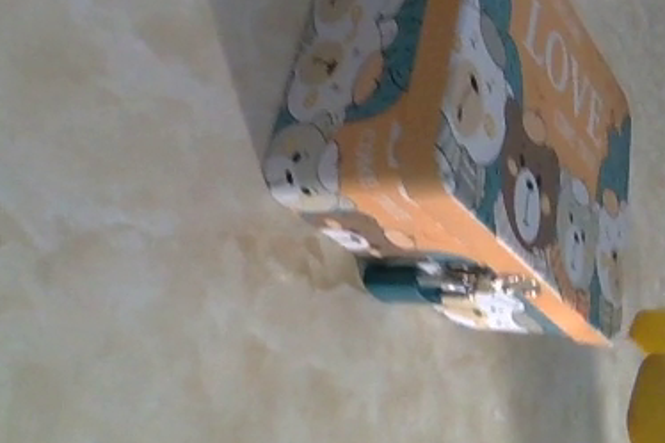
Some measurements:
fingers to the box near (466,107) how far
(in inches)
Answer:
5.8 in
